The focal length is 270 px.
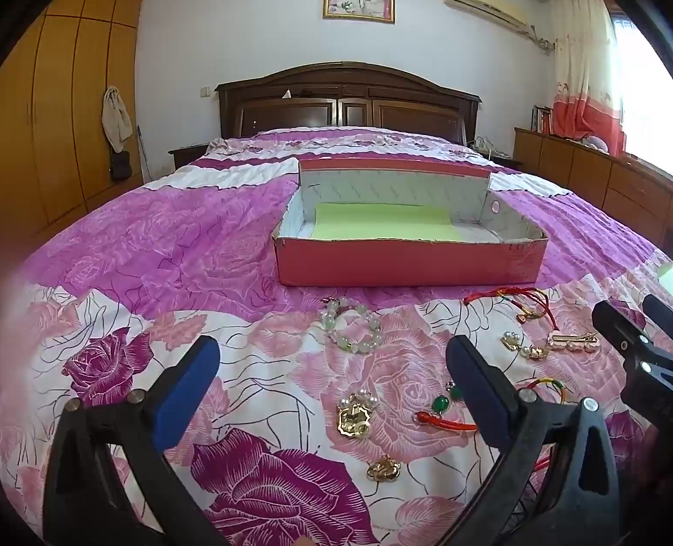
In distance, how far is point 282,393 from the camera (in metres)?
0.136

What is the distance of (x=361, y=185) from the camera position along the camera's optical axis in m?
0.341

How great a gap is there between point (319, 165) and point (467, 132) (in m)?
2.061

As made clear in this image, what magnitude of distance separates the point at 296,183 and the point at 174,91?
6.801ft

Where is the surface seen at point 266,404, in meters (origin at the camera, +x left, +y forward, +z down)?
(0.037, 0.128, 0.072)

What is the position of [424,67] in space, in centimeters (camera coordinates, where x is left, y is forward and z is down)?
(-69.4, 150.8, -157.9)

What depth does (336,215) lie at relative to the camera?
355 mm

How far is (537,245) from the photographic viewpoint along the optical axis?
0.206 m

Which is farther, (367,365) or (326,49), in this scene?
(326,49)

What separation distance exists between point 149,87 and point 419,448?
2672 mm

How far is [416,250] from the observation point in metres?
0.206

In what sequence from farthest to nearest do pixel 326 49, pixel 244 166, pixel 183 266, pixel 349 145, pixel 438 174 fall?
pixel 326 49 → pixel 349 145 → pixel 244 166 → pixel 438 174 → pixel 183 266

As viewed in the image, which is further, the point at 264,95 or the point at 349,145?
the point at 264,95

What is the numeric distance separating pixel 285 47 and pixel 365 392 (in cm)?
218.3

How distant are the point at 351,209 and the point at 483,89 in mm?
2242

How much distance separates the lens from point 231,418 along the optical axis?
117mm

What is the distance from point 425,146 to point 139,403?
57.63 inches

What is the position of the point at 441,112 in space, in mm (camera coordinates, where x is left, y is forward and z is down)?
(-804, 1638, -1212)

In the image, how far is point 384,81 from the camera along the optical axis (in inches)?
61.67

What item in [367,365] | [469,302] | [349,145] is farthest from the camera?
[349,145]

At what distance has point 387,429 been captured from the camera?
0.402 ft

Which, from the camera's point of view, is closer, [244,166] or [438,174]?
[438,174]

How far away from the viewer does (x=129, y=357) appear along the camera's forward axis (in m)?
0.140
